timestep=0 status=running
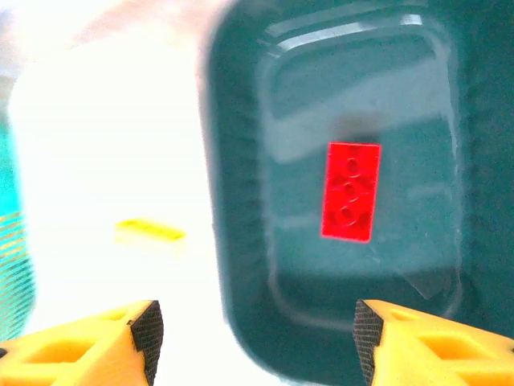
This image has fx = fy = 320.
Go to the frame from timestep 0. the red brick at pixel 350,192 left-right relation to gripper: right
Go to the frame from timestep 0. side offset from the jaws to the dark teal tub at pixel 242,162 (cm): 1.1 to the left
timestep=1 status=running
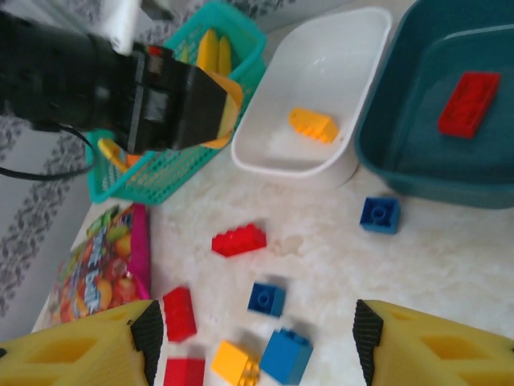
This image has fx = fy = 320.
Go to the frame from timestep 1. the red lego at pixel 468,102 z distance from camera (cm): 31.4
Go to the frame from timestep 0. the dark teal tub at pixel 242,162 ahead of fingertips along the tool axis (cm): 15.0
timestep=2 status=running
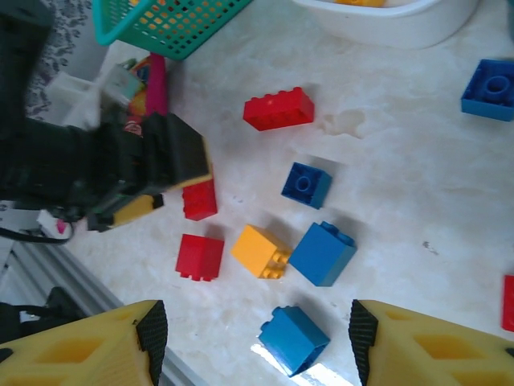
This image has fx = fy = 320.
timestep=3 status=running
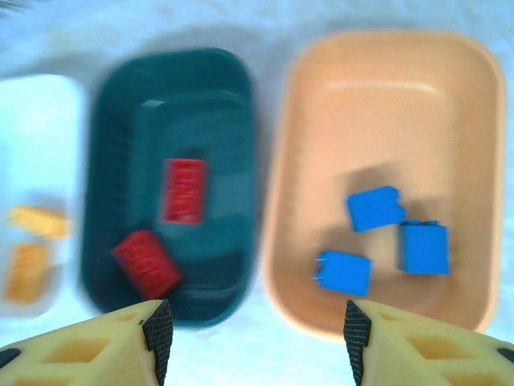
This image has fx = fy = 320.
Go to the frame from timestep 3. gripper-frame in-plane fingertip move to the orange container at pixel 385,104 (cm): 12.6 to the right and 2.0 up
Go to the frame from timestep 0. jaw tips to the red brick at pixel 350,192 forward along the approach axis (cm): 12.5
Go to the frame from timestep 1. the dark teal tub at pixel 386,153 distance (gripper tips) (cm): 31.0
